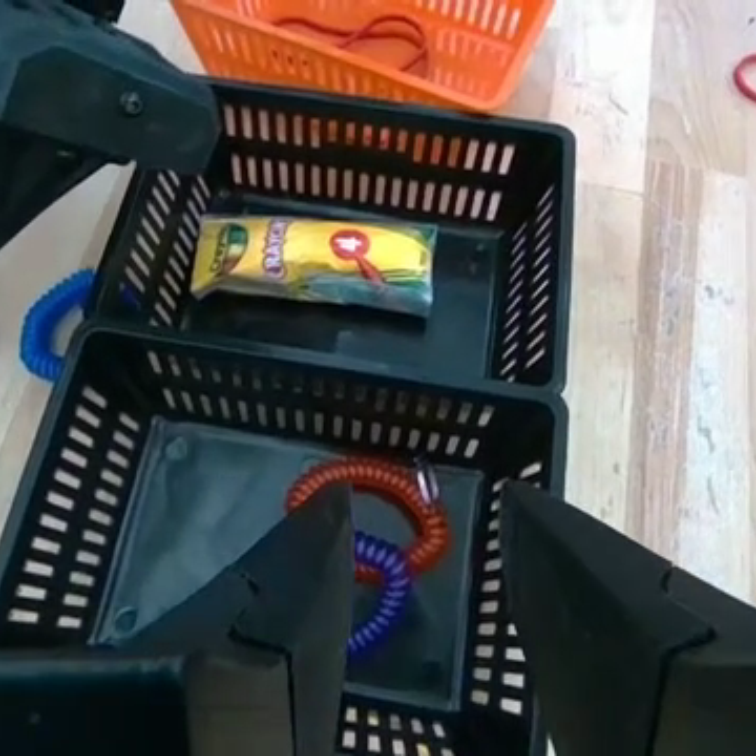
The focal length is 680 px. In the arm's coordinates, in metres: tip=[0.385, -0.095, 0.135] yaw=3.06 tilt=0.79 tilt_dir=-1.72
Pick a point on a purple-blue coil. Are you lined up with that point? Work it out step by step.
Purple-blue coil: at (381, 589)
Where the gripper would land, going straight down: (362, 610)
Offset right in the picture ≈ 0.006 m
Offset up in the picture ≈ 0.005 m
Picture right, in the arm's axes = (cos(yaw), sin(yaw)) = (cos(3.06), sin(3.06)) = (-0.997, 0.082)
Picture up, in the arm's axes = (-sin(yaw), cos(yaw)) = (-0.082, -0.997)
Move = offset right × picture right + offset up × picture up = 0.006 × (-0.997, 0.082) + 0.005 × (-0.082, -0.997) = (-0.006, -0.004) m
Target = tip + move = (0.385, -0.095) + (-0.006, -0.004) = (0.379, -0.099) m
Distance to move = √((-0.006)² + (-0.004)²) = 0.007 m
Lined up (within 0.02 m)? 0.007 < 0.02, so yes
